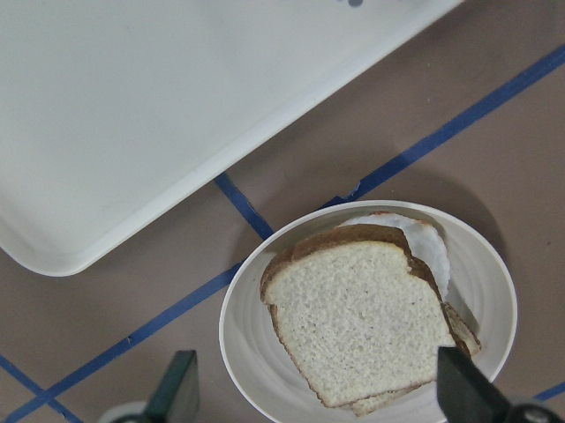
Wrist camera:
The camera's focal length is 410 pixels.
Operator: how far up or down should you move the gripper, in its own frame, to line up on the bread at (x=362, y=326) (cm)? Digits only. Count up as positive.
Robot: -2.2
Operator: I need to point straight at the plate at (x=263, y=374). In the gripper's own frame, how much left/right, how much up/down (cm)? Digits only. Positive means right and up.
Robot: [-2.8, -8.0]
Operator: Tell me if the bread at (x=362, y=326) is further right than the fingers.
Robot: Yes
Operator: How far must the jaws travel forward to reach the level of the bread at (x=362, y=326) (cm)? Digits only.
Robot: 8.8
